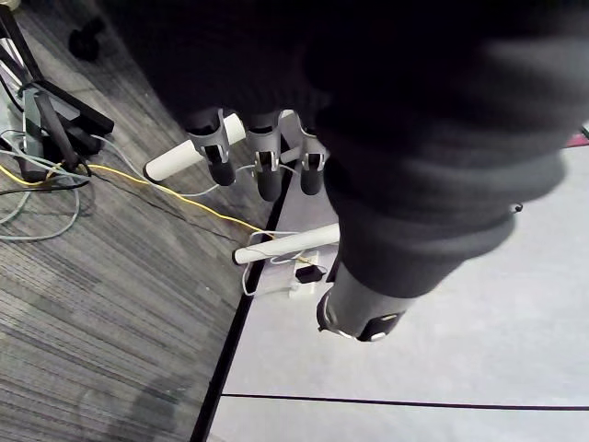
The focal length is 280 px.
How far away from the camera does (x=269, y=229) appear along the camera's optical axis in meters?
1.197

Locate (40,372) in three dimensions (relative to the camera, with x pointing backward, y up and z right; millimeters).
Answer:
(-490, -249, -466)

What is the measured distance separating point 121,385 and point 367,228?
2.429ft

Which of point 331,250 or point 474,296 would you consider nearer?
point 474,296

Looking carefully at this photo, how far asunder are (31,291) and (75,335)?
11.6 centimetres

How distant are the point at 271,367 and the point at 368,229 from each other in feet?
2.500

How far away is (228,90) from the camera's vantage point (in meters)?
0.065

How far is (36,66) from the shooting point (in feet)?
1.886

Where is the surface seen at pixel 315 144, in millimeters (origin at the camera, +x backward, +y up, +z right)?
(-150, 48, 7)

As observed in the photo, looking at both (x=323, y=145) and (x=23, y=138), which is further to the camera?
(x=23, y=138)

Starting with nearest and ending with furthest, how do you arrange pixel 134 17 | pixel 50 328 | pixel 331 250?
pixel 134 17, pixel 50 328, pixel 331 250

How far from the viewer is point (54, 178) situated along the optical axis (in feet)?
1.903

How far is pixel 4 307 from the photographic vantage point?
1.555 feet

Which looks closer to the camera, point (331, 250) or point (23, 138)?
point (23, 138)

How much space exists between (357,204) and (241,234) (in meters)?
1.009

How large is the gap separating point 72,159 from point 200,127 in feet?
2.213

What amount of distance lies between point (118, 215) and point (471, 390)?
84.2cm

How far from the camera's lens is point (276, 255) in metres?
0.953

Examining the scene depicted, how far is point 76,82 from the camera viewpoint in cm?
68.7

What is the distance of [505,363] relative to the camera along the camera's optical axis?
48.8cm

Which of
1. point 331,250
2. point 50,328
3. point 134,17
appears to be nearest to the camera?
point 134,17

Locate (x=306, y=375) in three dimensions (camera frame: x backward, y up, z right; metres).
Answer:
(-0.665, -0.341, 0.011)

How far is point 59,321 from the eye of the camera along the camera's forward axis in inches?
21.02
